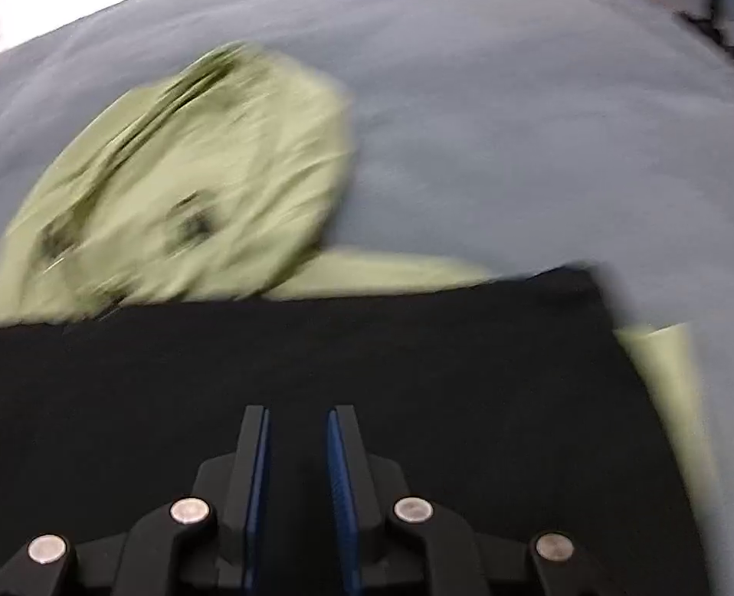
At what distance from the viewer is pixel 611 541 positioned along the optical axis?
0.448 ft

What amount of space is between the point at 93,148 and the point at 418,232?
0.869ft

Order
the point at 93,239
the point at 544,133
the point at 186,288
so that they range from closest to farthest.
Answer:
the point at 186,288
the point at 93,239
the point at 544,133

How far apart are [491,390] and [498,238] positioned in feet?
0.32

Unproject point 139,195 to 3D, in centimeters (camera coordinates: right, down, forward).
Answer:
(-15.1, -7.0, 28.3)

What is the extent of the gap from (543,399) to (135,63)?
1.876ft

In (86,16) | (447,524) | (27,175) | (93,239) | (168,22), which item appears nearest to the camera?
(447,524)

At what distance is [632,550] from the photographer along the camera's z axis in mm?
132

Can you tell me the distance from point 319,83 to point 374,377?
0.26 m

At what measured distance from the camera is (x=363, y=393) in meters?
0.19

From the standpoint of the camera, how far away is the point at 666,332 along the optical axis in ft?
0.63

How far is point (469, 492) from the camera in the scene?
15.9cm

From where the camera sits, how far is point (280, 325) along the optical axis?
0.690 feet

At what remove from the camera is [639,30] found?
0.42 metres

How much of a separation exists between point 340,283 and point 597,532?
0.17 meters

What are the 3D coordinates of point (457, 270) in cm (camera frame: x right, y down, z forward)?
(4.6, -1.4, 23.6)

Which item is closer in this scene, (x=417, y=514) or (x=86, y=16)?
(x=417, y=514)

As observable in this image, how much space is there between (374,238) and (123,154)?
0.685 feet

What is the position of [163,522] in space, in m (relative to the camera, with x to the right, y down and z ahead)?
(-0.034, 0.039, 0.069)

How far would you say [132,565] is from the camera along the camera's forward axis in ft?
0.19

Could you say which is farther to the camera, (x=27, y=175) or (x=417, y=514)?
(x=27, y=175)

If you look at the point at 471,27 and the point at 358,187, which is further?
the point at 471,27

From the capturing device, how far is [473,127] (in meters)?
0.31
